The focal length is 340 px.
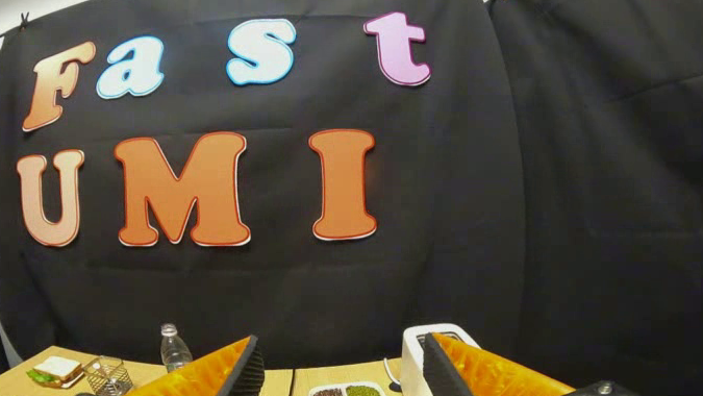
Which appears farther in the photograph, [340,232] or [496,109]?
[496,109]

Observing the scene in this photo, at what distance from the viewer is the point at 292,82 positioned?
0.85 m

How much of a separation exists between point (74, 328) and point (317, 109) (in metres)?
1.11

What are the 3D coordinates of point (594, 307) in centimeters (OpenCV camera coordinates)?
(66.8, 34.0, 68.6)

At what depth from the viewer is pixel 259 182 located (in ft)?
2.73

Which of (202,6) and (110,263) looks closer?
(110,263)

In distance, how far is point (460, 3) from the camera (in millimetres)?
978

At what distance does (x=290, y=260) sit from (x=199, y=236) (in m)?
0.25

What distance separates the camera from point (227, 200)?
2.662 ft

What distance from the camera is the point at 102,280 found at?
73.2 cm

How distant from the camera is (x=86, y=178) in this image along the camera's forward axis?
0.72 m

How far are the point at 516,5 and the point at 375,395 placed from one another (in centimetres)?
142.0

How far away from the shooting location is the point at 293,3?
865 millimetres

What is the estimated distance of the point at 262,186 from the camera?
835mm

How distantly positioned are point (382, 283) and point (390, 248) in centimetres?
11.3

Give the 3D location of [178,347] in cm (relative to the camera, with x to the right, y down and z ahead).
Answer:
(-33.9, 34.0, 53.7)

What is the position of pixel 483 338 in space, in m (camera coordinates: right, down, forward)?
(0.426, 0.505, 0.921)

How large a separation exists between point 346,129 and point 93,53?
0.89 meters

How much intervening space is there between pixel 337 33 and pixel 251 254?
75.4cm

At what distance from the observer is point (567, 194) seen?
32.08 inches

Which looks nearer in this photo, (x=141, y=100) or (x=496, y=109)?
(x=141, y=100)
